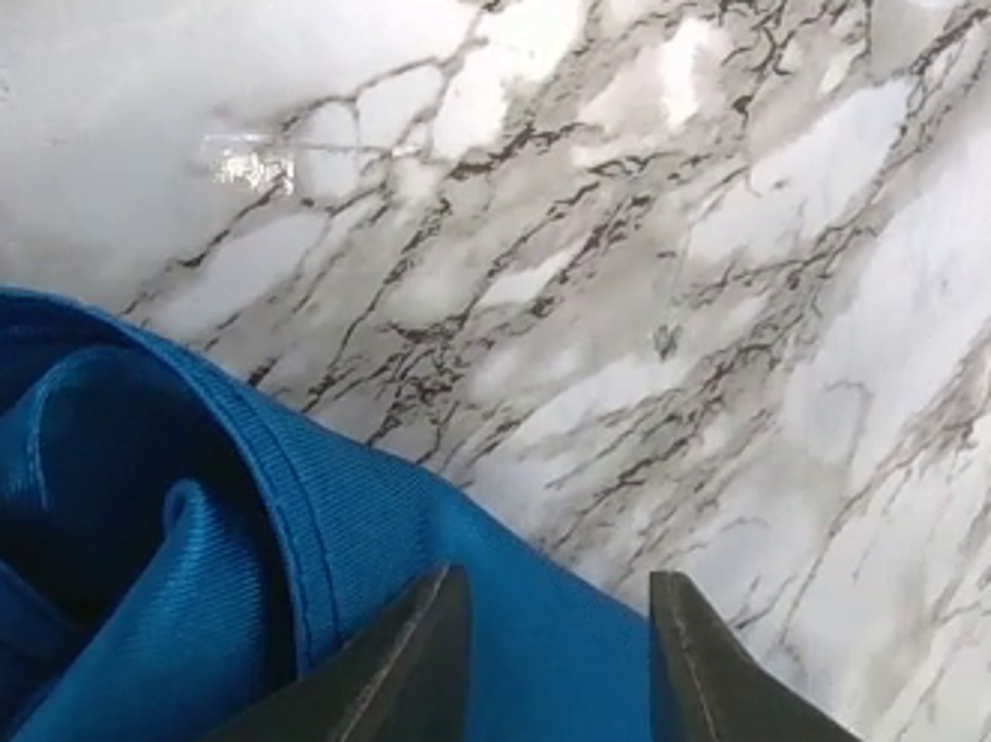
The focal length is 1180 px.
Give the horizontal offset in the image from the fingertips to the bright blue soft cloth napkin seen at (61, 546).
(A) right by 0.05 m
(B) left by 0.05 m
B
